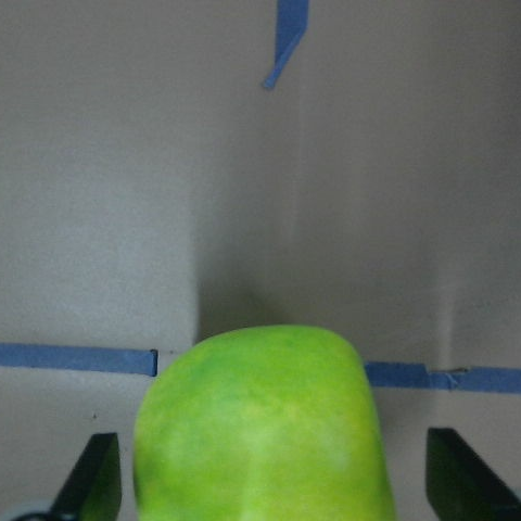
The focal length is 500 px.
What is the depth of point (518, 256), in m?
0.171
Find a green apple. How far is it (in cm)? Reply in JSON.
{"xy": [257, 428], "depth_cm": 12.3}
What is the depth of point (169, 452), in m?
0.129
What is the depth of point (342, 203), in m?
0.171
